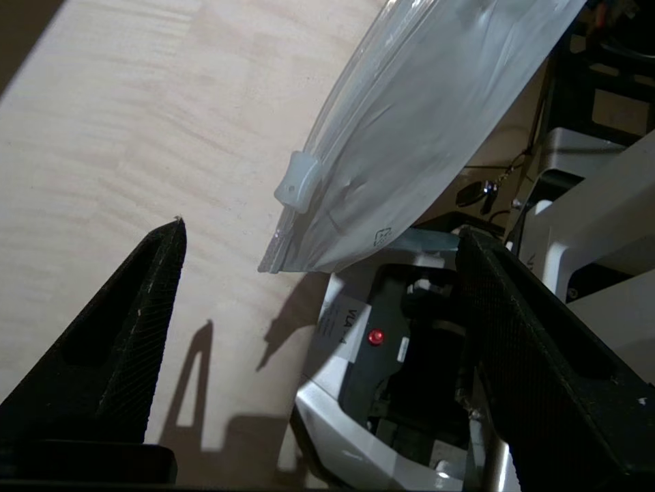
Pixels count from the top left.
viewer distance to the surface at <260, 150>: 25.7 cm
the surface at <204, 158> depth beyond the surface at <8, 447>: 19.1 cm
straight-line distance the surface at <204, 158> to the surface at <310, 31>: 11.8 cm
the surface at <596, 102> range from camera: 50.0 cm
distance from camera to the surface at <310, 31>: 29.4 cm
